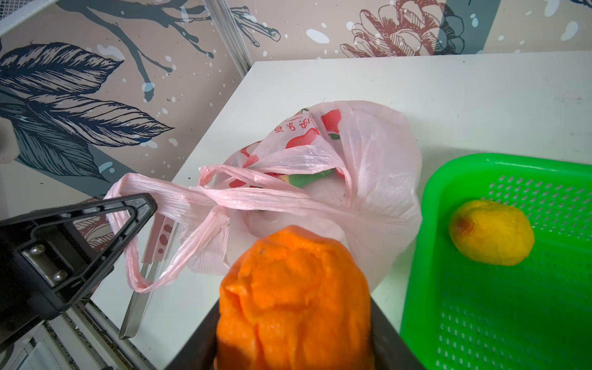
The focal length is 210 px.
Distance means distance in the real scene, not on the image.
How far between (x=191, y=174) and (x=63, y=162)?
220 mm

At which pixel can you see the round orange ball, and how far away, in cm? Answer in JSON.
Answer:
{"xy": [294, 298], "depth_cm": 6.7}

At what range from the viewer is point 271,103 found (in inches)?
21.66

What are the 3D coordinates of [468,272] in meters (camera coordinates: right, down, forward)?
(0.218, 0.106, 0.260)

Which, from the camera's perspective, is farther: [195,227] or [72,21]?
[72,21]

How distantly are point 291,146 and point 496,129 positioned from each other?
1.132 feet

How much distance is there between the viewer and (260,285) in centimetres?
7.1

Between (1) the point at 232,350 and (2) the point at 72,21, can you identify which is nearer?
(1) the point at 232,350

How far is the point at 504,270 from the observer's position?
0.250 m

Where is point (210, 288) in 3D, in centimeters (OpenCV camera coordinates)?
(-14.3, 16.8, 34.9)

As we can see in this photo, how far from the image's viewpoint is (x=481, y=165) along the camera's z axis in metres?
0.228

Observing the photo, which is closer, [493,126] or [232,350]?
[232,350]

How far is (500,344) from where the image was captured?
223 mm

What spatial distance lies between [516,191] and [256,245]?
0.305 metres

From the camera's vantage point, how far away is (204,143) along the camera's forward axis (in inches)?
21.60

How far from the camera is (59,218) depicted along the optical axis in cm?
14.3

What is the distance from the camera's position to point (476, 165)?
0.752 feet

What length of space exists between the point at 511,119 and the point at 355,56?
362 millimetres
